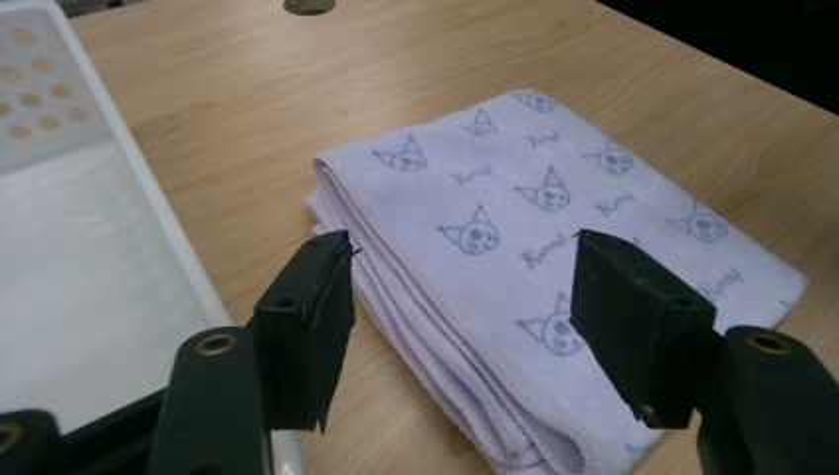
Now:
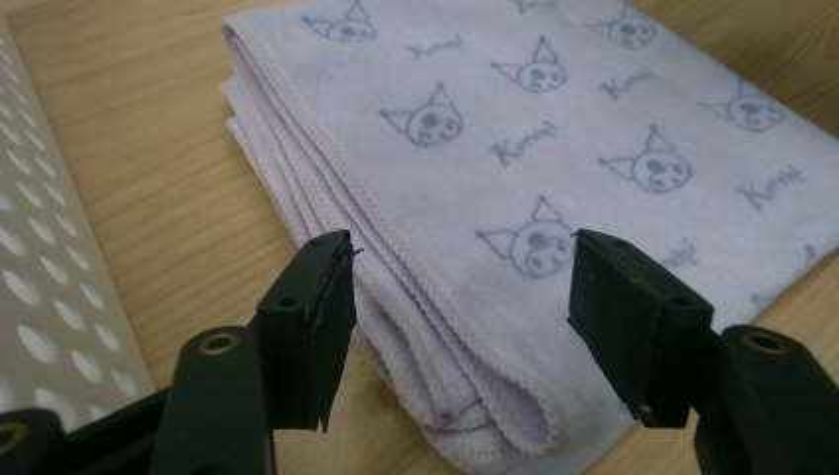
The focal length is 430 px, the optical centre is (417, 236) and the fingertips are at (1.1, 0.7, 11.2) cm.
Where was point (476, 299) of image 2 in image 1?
[522, 371]
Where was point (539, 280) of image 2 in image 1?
[565, 356]
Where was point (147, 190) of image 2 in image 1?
[251, 283]
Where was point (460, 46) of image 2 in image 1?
[490, 174]
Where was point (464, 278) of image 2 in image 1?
[512, 356]
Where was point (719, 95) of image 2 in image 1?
[681, 213]
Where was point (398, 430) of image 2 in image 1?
[464, 471]
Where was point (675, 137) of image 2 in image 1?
[652, 247]
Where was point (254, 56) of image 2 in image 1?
[343, 185]
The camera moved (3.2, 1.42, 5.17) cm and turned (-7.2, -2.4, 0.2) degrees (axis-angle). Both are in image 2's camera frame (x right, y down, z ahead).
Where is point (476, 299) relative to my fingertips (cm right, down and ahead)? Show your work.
Same point in image 1: (522, 371)
Lens distortion: small
Corrected for the turn = (522, 371) rotated by (7.2, 2.4, -0.2) degrees = (538, 314)
Parallax in x = 538 - 476 = 62 px
Pixels from centre = 538 - 417 = 121 px
Depth = (focal length * move right - pixels from centre * move ahead) / parallax = (430 * 3.2 - 121 * 5.17) / 62 = (1376 - 625.57) / 62 = 750.43 / 62 = 12.1 cm
Right of the camera = (x - centre x) * depth / focal length = (476 - 417) * 12.1 / 430 = 1.7 cm
Down from the camera = (y - centre y) * depth / focal length = (299 - 236) * 12.1 / 430 = 1.8 cm
From the fingertips = (right, down, depth) - fingertips = (1.7, 1.8, 12.1) - (1.1, 0.7, 11.2) = (0.6, 1.1, 0.9) cm
Is that point where the fingertips would close? maybe
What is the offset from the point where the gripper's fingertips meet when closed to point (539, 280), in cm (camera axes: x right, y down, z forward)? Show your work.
Same point in image 1: (565, 356)
Lens distortion: small
Corrected for the turn = (565, 356) rotated by (7.2, 2.4, -0.2) degrees = (582, 300)
Parallax in x = 582 - 539 = 43 px
Pixels from centre = 582 - 417 = 165 px
Depth = (focal length * move right - pixels from centre * move ahead) / parallax = (430 * 3.2 - 165 * 5.17) / 43 = (1376 - 853.05) / 43 = 522.95 / 43 = 12.2 cm
Right of the camera = (x - centre x) * depth / focal length = (539 - 417) * 12.2 / 430 = 3.5 cm
Down from the camera = (y - centre y) * depth / focal length = (280 - 236) * 12.2 / 430 = 1.2 cm
From the fingertips = (right, down, depth) - fingertips = (3.5, 1.2, 12.2) - (1.1, 0.7, 11.2) = (2.4, 0.5, 1.0) cm
Is that point where the fingertips would close? maybe
